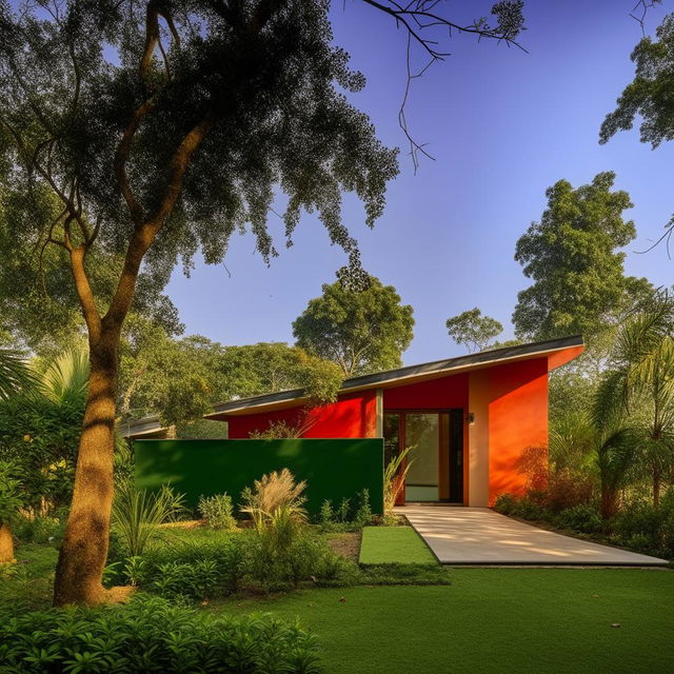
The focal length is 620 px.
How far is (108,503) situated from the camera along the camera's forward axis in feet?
17.1

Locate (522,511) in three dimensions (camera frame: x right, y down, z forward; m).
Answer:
(3.65, 3.42, 12.25)

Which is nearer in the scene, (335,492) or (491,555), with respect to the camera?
(491,555)

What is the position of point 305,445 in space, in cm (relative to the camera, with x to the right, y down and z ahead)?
(-57, 201, 1149)

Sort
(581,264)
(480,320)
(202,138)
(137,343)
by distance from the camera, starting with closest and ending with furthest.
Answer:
(202,138), (137,343), (581,264), (480,320)

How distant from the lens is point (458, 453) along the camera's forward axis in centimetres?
1493

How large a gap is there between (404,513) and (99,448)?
8.58 m

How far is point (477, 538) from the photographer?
29.9 feet

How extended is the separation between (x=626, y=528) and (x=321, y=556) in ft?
16.4

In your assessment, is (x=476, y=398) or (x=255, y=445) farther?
(x=476, y=398)

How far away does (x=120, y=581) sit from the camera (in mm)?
6105

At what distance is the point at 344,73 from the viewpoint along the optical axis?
693cm

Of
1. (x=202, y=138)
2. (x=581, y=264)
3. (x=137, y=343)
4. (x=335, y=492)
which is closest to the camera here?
(x=202, y=138)

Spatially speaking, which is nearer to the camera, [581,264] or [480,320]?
[581,264]

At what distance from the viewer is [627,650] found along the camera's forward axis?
14.5 ft

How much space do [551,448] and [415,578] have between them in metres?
8.14

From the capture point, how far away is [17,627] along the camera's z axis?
3297 mm

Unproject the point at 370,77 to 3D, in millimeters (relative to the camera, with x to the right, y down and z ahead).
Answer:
(406, -3175, 7629)

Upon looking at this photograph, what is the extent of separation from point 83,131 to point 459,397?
10.6m

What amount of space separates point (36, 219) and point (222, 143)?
2.99 metres

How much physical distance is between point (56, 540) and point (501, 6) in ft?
27.8

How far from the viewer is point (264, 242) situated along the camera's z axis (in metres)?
7.96

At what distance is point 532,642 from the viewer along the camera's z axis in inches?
180
